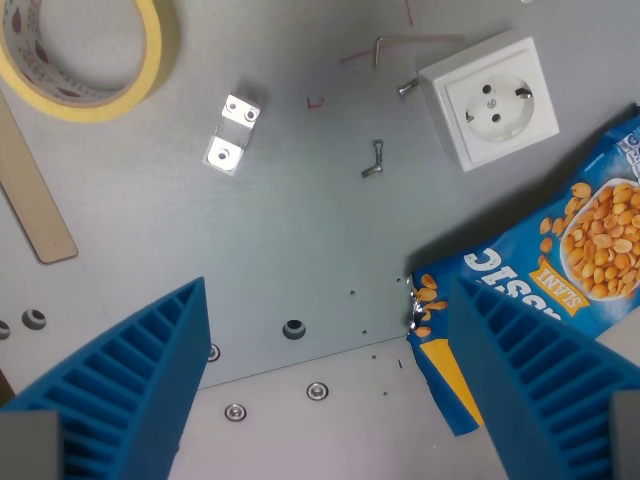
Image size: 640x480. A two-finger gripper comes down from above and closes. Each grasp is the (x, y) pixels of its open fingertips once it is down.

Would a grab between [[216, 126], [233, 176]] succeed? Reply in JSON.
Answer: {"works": false, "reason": "finger_hits_object"}

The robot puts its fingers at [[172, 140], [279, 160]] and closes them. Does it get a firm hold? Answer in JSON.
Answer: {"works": true}

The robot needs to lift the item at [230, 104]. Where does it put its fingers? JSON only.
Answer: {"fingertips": [[202, 116], [264, 144]]}

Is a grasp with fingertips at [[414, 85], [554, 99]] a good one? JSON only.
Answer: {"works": true}

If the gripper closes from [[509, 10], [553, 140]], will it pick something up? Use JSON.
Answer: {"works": true}

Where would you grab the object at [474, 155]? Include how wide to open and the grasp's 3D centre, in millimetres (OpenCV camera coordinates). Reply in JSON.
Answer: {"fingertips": [[422, 125], [551, 71]], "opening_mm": 85, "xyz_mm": [105, -99, 390]}

